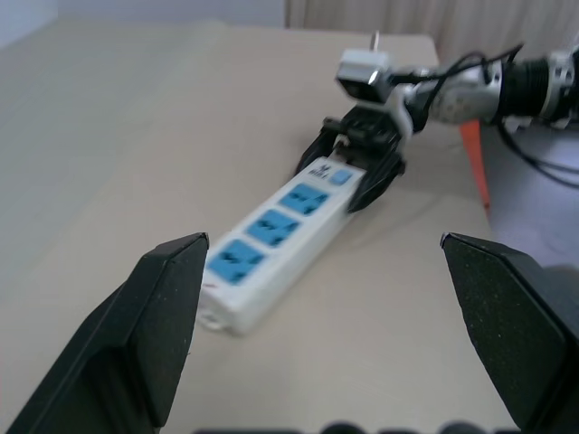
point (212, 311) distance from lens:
252 millimetres
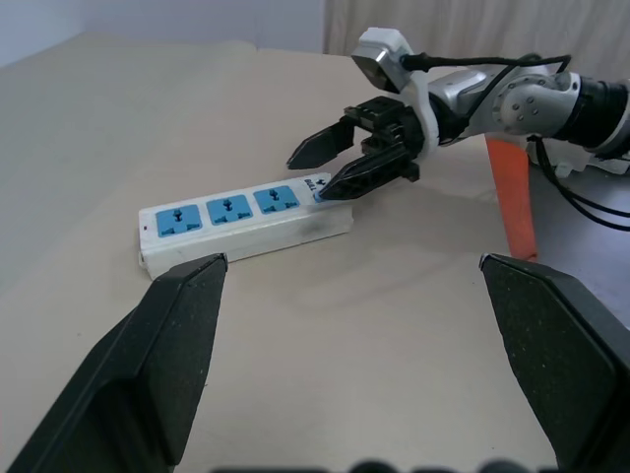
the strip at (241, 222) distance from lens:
313 millimetres
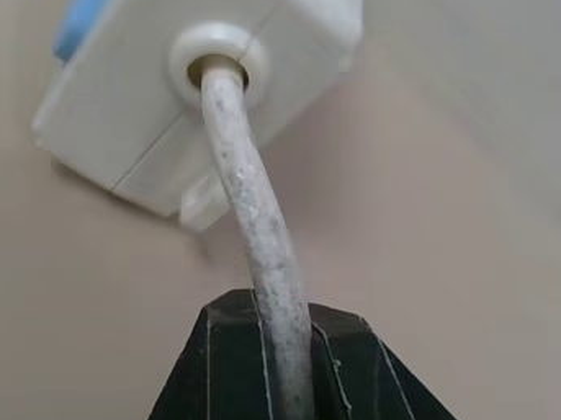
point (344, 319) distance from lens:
80 millimetres
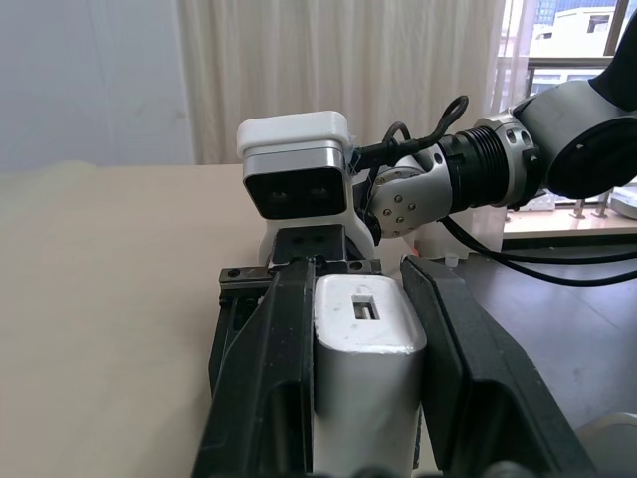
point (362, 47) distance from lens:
1244 millimetres
